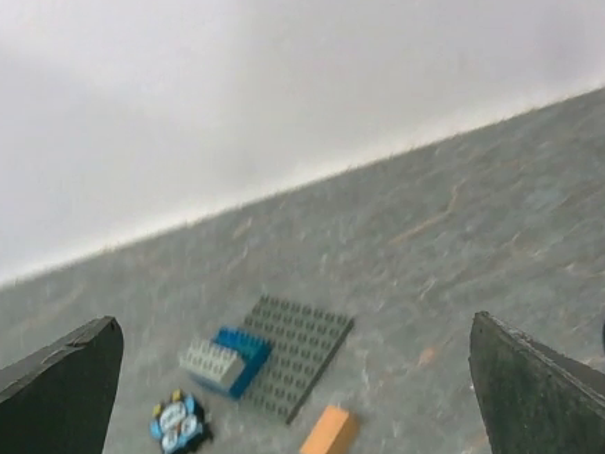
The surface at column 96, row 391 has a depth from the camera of 12.9 cm.
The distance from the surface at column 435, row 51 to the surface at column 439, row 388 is 42.5 cm.
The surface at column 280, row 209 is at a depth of 82.3 cm.
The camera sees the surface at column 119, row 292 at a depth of 83.6 cm.
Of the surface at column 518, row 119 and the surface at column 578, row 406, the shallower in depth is the surface at column 578, row 406.
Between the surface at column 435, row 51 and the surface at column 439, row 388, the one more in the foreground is the surface at column 439, row 388.
